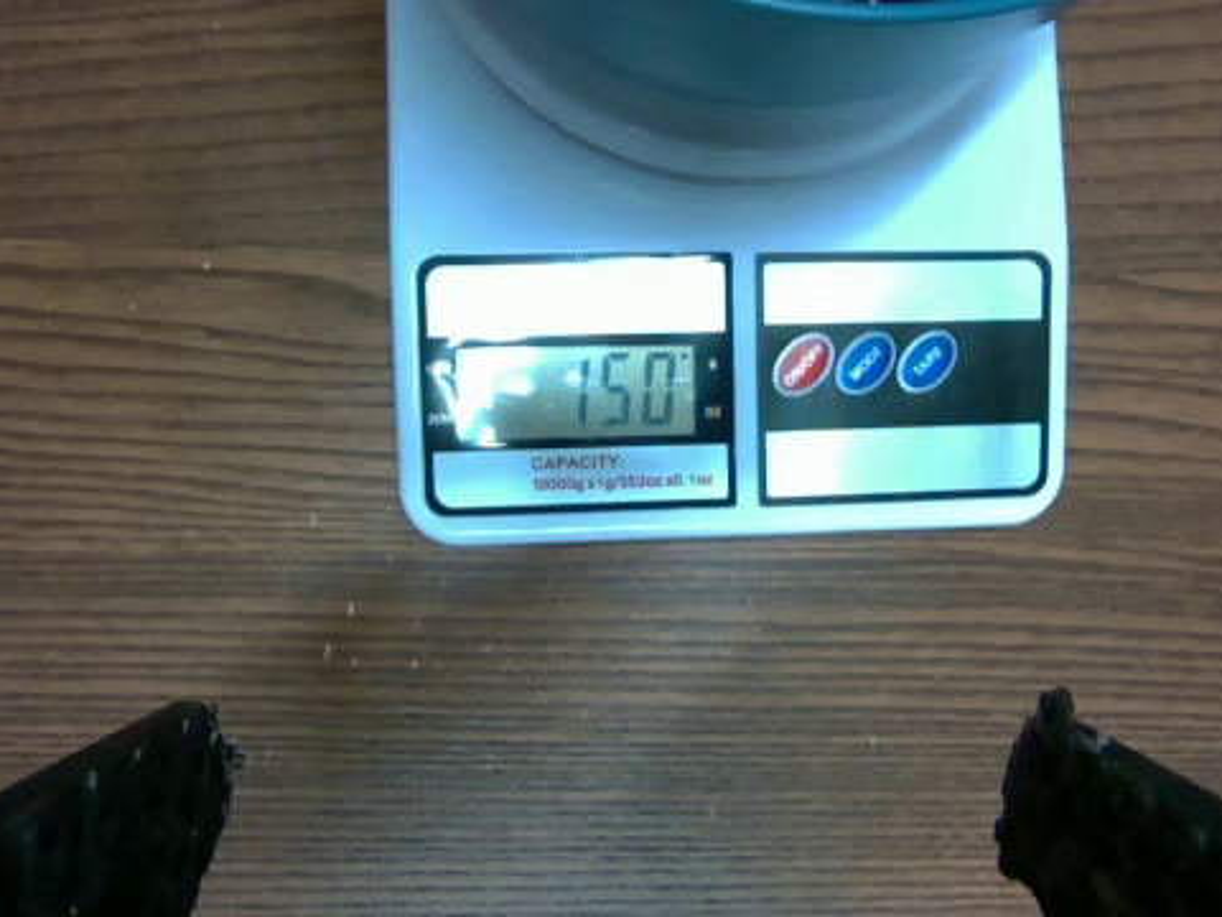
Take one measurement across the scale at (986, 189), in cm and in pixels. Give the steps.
Real size ~ 15.1 cm
Edges: (393, 272), (1065, 272)
Size in the image = 1065 - 393 = 672 px
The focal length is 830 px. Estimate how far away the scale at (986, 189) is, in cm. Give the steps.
Depth = focal length * real size / size in the image = 830 * 15.1 / 672 = 18.7 cm
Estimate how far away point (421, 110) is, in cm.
17.7
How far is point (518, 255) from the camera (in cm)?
17.9
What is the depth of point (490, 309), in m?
0.18
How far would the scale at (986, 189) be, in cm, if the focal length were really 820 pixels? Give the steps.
Depth = focal length * real size / size in the image = 820 * 15.1 / 672 = 18.4 cm
